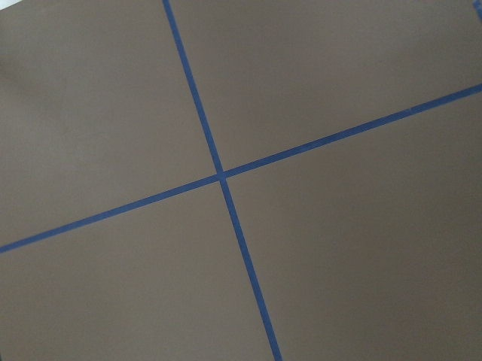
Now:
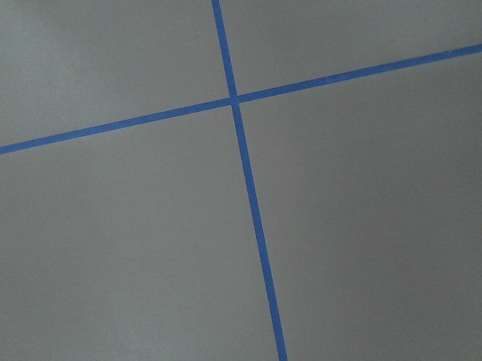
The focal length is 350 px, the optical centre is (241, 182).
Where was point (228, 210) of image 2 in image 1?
[227, 277]
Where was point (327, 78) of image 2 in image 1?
[301, 147]
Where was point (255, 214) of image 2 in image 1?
[252, 279]
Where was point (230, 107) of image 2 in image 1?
[218, 182]
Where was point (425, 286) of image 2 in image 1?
[419, 332]
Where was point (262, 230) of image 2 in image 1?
[260, 293]
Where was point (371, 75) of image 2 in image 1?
[341, 139]
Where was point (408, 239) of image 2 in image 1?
[396, 288]
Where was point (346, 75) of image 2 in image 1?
[319, 142]
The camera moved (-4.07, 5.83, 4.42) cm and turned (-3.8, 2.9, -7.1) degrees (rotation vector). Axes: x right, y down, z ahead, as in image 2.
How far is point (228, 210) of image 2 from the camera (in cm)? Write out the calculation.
In image 1: (227, 277)
Lens distortion: small
Corrected for the turn = (227, 277) rotated by (3.8, -2.9, 7.1) degrees = (199, 249)
Parallax in y = 249 - 210 = 39 px
Pixels from centre = 249 - 182 = 67 px
Depth = (focal length × move down - pixels from centre × move ahead) / parallax = (350 × 5.83 - 67 × 4.42) / 39 = (2040.5 - 296.14) / 39 = 1744.36 / 39 = 44.7 cm
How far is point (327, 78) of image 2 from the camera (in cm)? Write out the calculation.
In image 1: (301, 147)
Lens distortion: small
Corrected for the turn = (301, 147) rotated by (3.8, -2.9, 7.1) degrees = (289, 130)
Parallax in y = 130 - 78 = 52 px
Pixels from centre = 130 - 182 = -52 px
Depth = (focal length × move down - pixels from centre × move ahead) / parallax = (350 × 5.83 - (-52) × 4.42) / 52 = (2040.5 - (-229.84)) / 52 = 2270.34 / 52 = 43.7 cm
